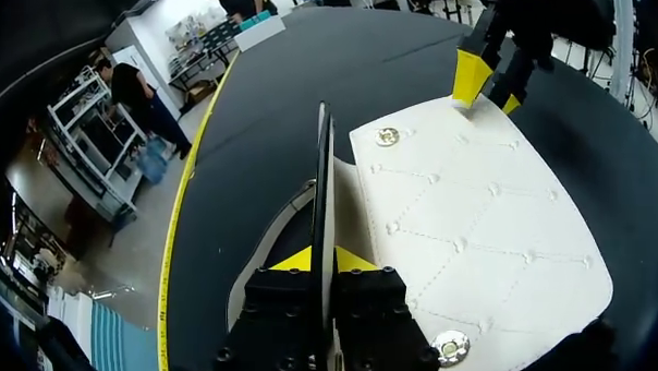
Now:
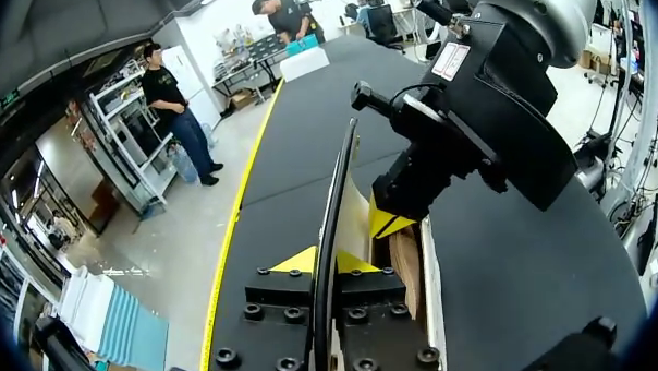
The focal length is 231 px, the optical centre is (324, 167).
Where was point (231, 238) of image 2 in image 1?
[185, 199]
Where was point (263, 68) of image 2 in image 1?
[218, 57]
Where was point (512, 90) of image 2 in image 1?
moved
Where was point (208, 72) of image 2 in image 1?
[163, 69]
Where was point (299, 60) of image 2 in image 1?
[253, 30]
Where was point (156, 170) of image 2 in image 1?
[122, 177]
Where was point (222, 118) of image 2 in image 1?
[182, 114]
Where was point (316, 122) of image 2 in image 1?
[277, 68]
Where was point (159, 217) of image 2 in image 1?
[132, 225]
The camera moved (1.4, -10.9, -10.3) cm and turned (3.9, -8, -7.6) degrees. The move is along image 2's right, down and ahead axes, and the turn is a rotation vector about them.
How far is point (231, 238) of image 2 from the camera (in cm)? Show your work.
Match in image 1: (185, 199)
Lens distortion: too large to triangulate
Depth ≈ 47.2 cm
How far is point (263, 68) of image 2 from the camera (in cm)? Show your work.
Match in image 1: (218, 57)
Lens distortion: too large to triangulate
Depth ≈ 507.3 cm
